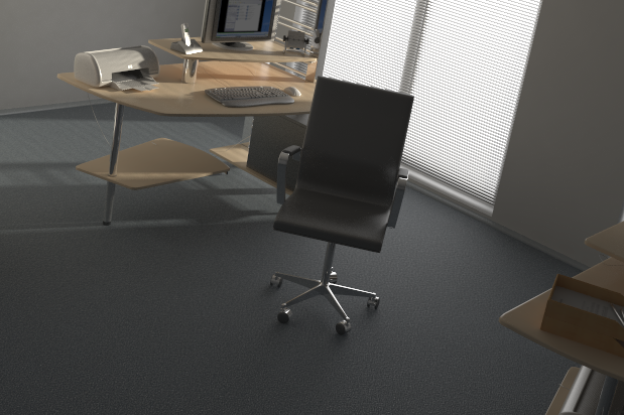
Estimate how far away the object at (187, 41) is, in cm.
497.4
